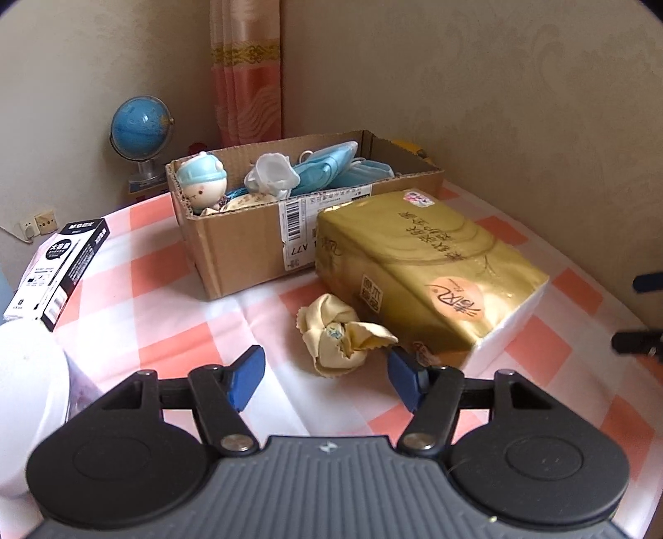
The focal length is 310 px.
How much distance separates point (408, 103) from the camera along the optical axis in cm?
42.0

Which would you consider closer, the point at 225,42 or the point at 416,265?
the point at 416,265

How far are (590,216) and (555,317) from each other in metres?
0.148

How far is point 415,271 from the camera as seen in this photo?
0.509 feet

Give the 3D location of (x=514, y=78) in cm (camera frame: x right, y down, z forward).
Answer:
(22.3, -24.0, 26.0)

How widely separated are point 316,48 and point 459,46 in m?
0.375

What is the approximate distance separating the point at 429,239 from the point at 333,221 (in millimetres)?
61

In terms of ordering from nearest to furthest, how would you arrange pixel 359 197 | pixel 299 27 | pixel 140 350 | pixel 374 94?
pixel 140 350 → pixel 359 197 → pixel 374 94 → pixel 299 27

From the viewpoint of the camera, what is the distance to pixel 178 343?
18.9 centimetres

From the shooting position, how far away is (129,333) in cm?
19.1

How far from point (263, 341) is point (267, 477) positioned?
0.481 feet

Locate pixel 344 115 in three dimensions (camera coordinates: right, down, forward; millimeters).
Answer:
(31, -330, 562)

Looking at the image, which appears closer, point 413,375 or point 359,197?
point 413,375

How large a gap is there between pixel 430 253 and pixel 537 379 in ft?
0.394

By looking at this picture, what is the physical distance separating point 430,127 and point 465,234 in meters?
0.303

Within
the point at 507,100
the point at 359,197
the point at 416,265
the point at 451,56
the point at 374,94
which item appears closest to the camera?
the point at 416,265

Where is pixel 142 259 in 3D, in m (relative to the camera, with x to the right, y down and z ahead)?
(-0.178, -0.019, 0.256)

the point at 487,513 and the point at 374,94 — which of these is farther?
the point at 374,94

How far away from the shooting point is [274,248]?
0.696 ft

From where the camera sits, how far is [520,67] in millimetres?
246

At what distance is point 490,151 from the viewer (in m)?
0.337

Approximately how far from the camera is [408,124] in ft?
1.438

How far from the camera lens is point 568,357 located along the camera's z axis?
179mm
